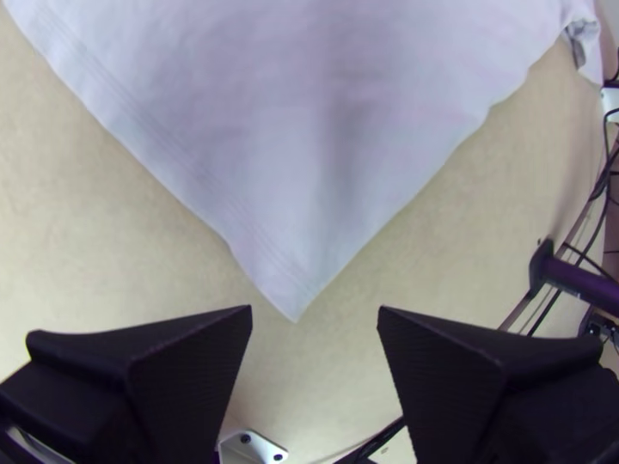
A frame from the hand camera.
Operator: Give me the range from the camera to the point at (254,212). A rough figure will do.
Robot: Depth: 14 centimetres.
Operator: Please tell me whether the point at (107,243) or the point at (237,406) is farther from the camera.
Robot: the point at (237,406)
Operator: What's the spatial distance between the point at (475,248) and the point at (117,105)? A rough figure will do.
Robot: 24 centimetres
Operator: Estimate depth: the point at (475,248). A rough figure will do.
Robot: Roughly 19 centimetres.
